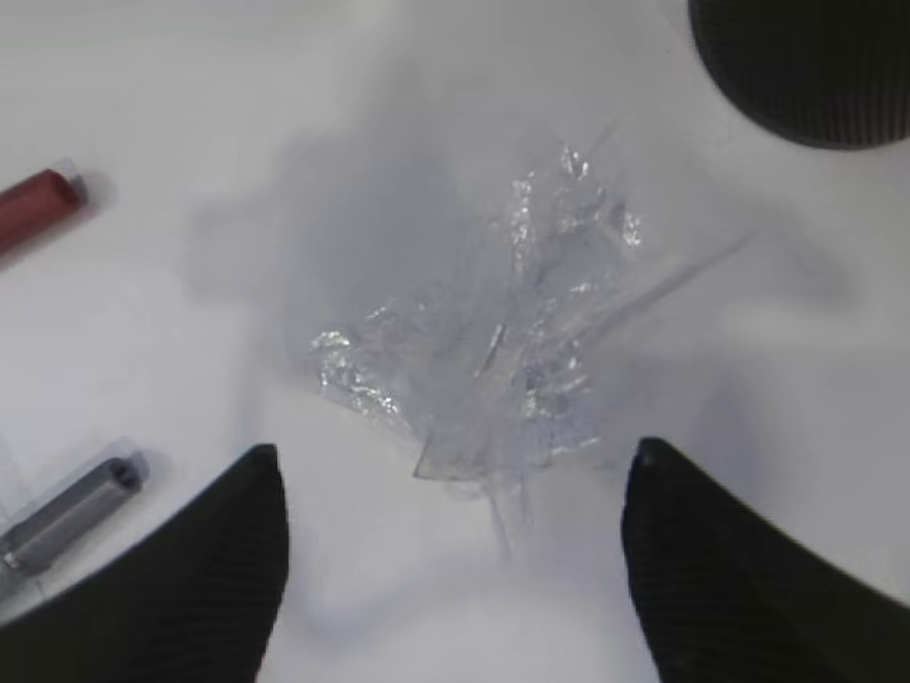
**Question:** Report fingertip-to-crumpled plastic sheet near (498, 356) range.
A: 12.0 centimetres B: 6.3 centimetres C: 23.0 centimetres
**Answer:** B

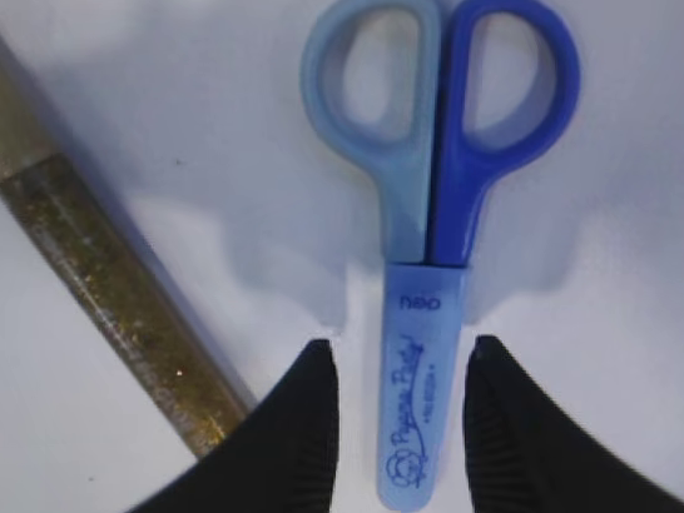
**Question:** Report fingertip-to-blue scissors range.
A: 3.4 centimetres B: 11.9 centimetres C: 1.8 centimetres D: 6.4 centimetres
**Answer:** A

